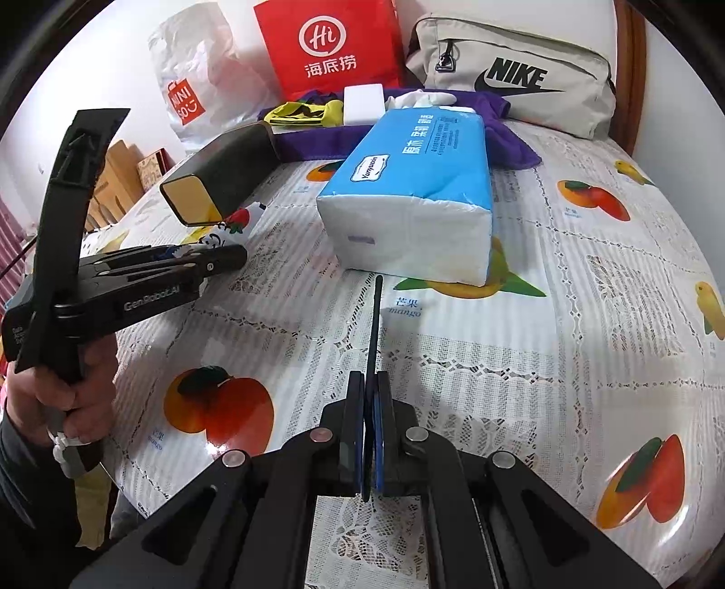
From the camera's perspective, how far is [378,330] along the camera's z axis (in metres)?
0.134

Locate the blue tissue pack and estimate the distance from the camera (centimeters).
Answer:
[418,195], 11.8 centimeters

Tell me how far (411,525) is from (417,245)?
0.131 m

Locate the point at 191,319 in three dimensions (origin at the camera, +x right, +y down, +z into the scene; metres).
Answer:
(-0.127, 0.008, 0.172)

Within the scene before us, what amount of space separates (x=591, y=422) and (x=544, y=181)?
0.703ft

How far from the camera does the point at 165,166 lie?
26.11 inches

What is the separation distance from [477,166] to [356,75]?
1.346ft

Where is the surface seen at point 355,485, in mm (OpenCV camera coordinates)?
(-4, 48, 64)

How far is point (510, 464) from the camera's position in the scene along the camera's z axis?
62 mm

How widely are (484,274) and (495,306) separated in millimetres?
19

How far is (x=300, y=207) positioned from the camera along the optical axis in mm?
229

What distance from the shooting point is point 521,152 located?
0.212m

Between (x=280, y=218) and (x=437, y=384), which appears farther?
(x=280, y=218)

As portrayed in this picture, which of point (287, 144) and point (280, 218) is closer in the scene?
point (280, 218)

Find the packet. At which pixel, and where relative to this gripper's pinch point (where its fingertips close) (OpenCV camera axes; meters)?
(236, 223), offset (-0.098, -0.099, 0.054)

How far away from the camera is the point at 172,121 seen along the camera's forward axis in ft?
1.283

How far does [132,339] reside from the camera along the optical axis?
17.1 centimetres

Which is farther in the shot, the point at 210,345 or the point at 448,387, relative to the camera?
the point at 210,345

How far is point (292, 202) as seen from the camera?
0.235 m
